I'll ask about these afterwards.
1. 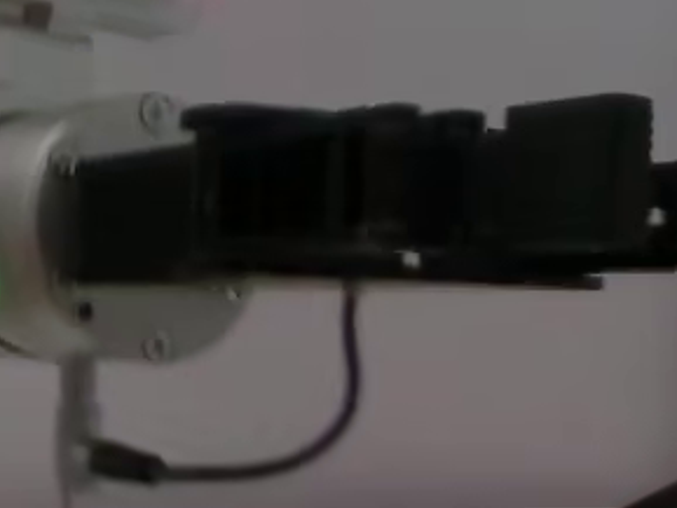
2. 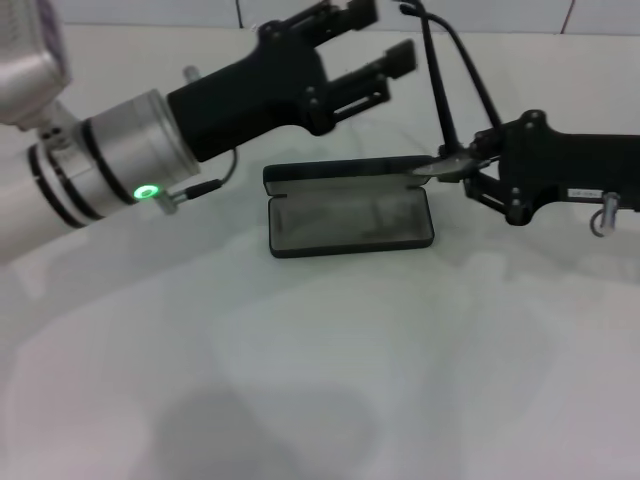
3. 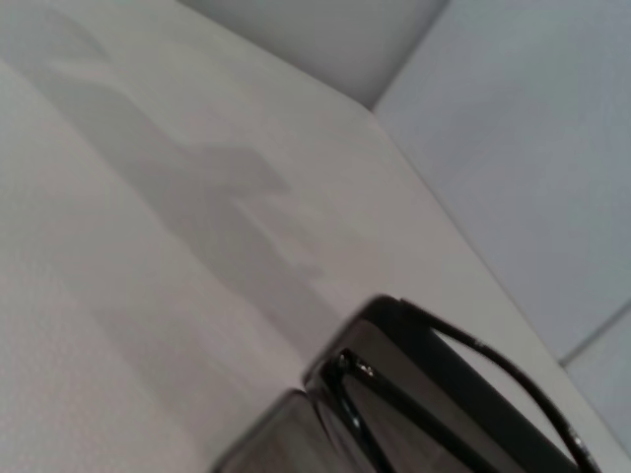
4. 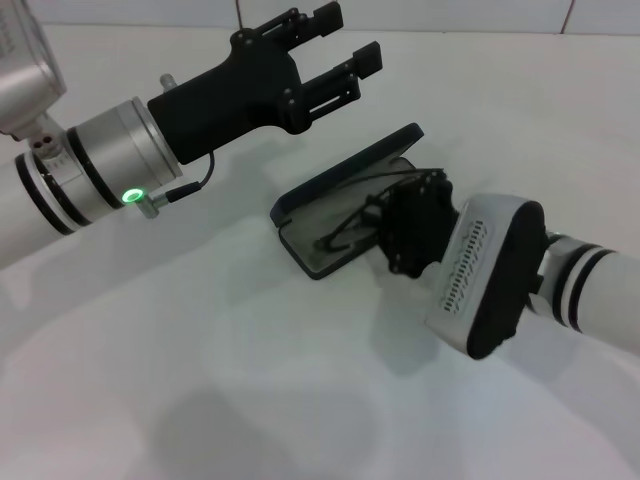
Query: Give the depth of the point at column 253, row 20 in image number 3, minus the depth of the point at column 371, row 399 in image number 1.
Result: -16.1 cm
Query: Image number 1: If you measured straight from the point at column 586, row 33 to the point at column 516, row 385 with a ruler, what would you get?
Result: about 18.8 cm
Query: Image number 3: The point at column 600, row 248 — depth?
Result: about 46.6 cm
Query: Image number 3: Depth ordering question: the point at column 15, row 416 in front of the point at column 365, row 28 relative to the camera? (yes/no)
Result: yes
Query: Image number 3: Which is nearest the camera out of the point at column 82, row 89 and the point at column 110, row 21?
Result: the point at column 82, row 89
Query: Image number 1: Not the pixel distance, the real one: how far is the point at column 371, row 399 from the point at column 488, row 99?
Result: about 16.8 cm
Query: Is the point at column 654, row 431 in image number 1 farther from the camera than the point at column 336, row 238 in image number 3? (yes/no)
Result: yes
